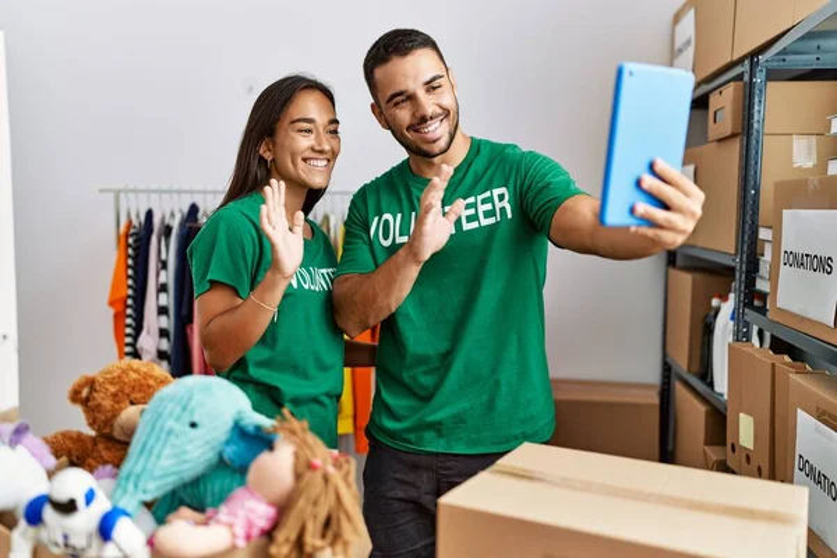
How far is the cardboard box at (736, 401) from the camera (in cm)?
177.3
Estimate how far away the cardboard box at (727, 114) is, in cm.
190.8
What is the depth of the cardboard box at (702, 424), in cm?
225.4
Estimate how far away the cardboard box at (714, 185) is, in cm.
206.1
